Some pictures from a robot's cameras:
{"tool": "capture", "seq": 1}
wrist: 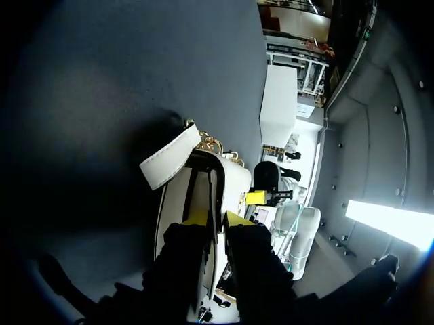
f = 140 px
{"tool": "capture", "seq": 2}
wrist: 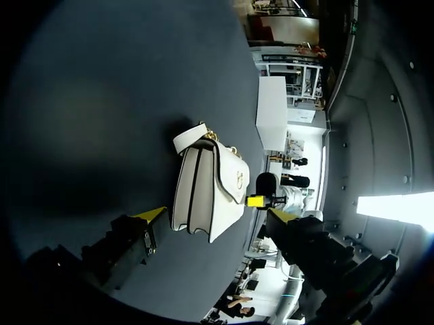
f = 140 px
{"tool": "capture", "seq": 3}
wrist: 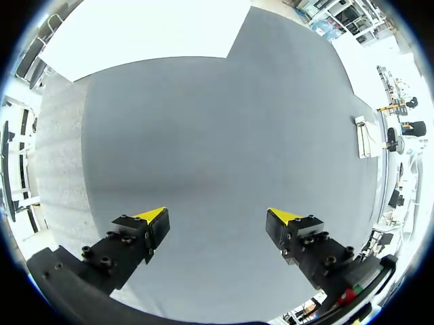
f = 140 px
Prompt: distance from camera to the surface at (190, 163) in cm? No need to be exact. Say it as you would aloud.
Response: Twenty-three centimetres

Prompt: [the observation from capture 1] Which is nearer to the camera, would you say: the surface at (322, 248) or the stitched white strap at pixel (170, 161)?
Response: The stitched white strap at pixel (170, 161)

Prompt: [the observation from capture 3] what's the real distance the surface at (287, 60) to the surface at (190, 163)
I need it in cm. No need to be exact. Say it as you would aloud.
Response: Thirty-six centimetres

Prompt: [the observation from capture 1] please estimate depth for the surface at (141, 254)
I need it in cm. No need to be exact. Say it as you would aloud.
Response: Ten centimetres

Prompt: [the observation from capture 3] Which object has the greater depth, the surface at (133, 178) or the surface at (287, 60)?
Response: The surface at (287, 60)

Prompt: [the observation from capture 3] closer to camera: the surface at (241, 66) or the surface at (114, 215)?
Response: The surface at (114, 215)

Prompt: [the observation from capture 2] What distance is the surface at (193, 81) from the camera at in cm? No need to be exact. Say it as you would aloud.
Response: Twenty centimetres

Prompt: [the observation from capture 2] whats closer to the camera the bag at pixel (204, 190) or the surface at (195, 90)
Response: The bag at pixel (204, 190)

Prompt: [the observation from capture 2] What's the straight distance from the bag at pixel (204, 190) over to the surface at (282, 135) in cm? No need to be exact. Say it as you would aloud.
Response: Sixty-two centimetres

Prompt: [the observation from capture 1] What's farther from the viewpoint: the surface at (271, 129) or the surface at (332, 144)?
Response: The surface at (332, 144)

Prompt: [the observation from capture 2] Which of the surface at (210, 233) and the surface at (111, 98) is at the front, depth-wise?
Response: The surface at (111, 98)

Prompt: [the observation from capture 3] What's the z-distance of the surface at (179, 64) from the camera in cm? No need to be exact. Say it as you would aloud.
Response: Twenty-three centimetres

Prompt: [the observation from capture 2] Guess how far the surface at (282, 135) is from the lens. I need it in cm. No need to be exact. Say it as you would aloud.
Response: Sixty-six centimetres

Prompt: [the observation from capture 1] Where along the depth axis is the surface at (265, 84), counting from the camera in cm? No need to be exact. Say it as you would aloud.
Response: Fifty-five centimetres

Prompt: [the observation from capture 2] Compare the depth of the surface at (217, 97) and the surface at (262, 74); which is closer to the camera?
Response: The surface at (217, 97)

